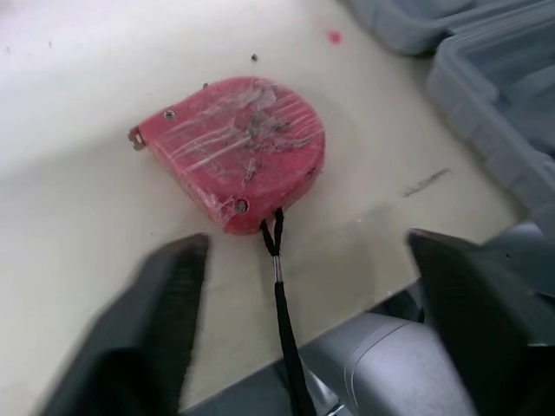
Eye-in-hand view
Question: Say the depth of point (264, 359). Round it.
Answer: Approx. 4 in

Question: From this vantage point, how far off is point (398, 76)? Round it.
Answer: Approx. 6 in

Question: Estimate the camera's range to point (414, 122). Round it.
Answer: Approx. 6 in

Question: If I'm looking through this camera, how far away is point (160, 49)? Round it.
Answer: Approx. 6 in

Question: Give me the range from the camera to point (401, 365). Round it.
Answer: Approx. 9 in

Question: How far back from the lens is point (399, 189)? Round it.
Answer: Approx. 5 in

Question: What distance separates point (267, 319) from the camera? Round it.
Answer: Approx. 4 in

